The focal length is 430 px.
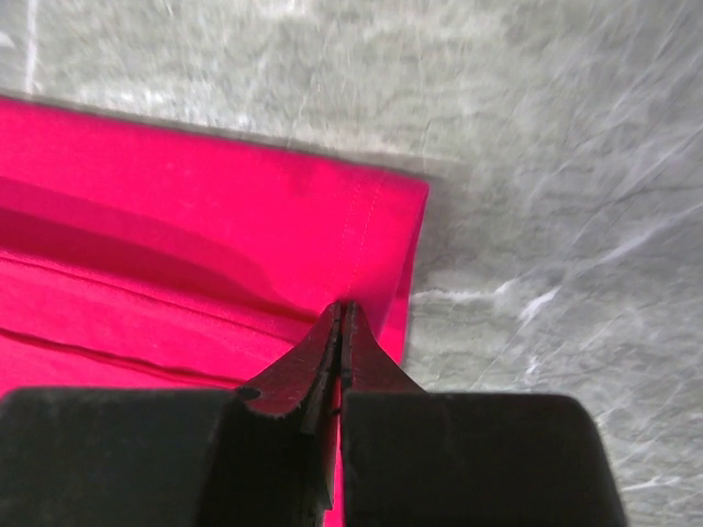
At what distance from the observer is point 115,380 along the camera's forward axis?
21.6 centimetres

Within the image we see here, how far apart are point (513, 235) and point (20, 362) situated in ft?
0.819

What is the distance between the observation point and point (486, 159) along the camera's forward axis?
0.501 feet

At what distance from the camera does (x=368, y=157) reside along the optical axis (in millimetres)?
158

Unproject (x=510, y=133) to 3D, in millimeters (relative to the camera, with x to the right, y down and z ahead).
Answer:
(51, -44, 147)

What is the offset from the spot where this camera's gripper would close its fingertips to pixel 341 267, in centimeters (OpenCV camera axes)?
(-0.2, -1.6, 1.3)

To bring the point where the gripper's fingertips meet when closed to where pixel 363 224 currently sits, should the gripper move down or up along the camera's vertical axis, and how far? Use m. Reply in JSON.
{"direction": "up", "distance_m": 0.032}

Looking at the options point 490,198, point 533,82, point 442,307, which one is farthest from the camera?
point 442,307

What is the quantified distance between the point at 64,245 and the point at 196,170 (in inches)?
2.78

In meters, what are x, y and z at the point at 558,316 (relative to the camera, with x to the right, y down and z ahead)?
(0.083, 0.023, 0.180)

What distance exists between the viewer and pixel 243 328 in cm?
17.9

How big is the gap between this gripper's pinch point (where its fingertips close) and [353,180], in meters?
0.048

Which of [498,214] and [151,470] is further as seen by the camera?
[498,214]

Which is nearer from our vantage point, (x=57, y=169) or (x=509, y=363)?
(x=57, y=169)

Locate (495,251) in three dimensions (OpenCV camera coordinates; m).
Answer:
(0.053, -0.004, 0.170)

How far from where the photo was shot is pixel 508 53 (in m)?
0.136

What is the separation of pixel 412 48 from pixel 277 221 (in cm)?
7.6

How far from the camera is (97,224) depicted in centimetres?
17.5

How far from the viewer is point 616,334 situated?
18.0 centimetres

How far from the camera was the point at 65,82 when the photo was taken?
16.0cm

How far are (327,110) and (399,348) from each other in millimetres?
108

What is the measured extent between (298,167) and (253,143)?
21 millimetres

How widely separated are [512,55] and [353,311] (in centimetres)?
9.5

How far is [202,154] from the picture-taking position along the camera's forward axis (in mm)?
161

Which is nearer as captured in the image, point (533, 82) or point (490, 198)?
point (533, 82)

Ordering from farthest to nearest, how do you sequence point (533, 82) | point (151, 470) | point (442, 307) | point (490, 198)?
1. point (442, 307)
2. point (490, 198)
3. point (533, 82)
4. point (151, 470)

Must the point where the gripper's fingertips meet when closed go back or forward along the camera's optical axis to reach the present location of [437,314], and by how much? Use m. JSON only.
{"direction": "forward", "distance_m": 0.039}
